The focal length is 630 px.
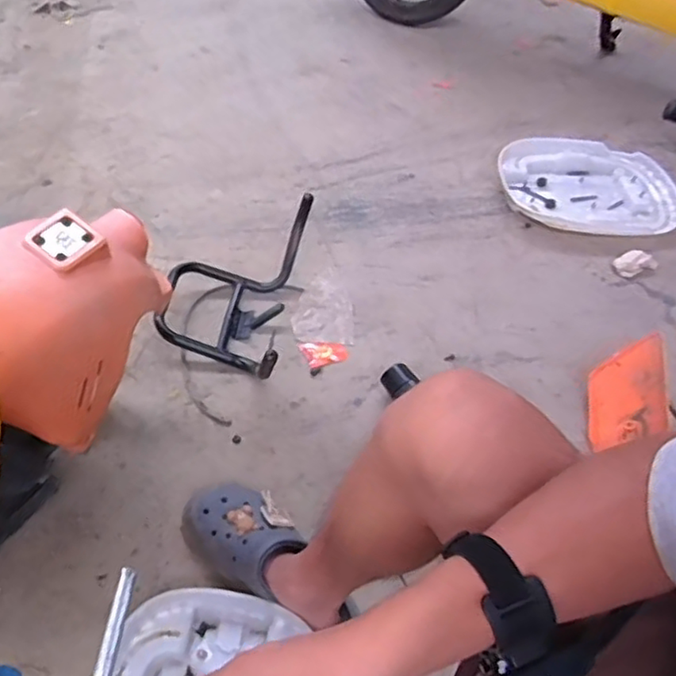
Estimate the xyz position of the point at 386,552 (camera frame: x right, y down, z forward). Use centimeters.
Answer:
(4.2, 18.6, 54.0)

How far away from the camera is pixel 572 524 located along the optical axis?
1.180 ft

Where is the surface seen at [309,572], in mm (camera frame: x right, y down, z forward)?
(-31, 252, 660)

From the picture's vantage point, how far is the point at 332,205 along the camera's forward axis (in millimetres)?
1255

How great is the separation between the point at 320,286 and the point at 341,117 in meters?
0.54

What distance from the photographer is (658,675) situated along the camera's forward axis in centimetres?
38.3

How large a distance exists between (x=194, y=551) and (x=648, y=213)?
3.658ft

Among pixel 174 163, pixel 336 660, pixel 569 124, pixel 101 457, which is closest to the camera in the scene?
pixel 336 660

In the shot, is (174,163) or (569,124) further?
(569,124)

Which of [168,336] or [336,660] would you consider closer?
[336,660]

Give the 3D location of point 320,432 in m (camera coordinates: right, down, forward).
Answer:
(-0.027, 0.142, 0.930)

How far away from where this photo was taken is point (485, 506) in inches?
15.80

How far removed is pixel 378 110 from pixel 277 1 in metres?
0.54

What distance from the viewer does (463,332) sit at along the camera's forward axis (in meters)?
1.09

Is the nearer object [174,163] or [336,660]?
[336,660]

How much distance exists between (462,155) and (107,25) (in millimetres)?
950

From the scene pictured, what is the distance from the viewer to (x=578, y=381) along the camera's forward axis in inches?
41.33

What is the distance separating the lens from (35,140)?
4.232 ft

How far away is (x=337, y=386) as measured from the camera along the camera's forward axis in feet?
3.22

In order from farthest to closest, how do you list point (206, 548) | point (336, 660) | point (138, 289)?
point (206, 548), point (138, 289), point (336, 660)

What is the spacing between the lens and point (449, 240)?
1235 mm

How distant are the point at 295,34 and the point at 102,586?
1.45 metres

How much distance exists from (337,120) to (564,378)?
0.77 m
